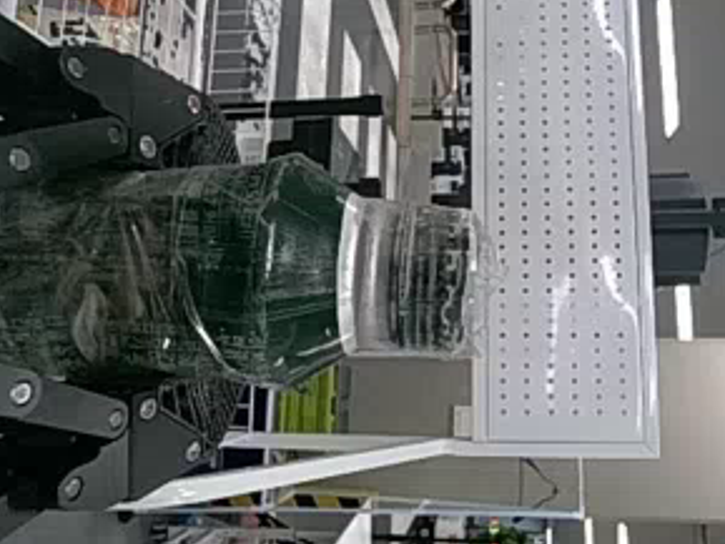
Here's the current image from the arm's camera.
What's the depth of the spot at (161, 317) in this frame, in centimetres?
about 12.0 centimetres
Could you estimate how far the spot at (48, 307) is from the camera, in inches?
about 5.2 inches
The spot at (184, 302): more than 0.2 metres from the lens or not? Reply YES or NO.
NO
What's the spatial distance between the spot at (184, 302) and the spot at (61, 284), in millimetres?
about 33 millimetres
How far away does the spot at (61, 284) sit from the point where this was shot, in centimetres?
about 13.1 centimetres
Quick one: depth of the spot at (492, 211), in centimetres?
about 57.8 centimetres
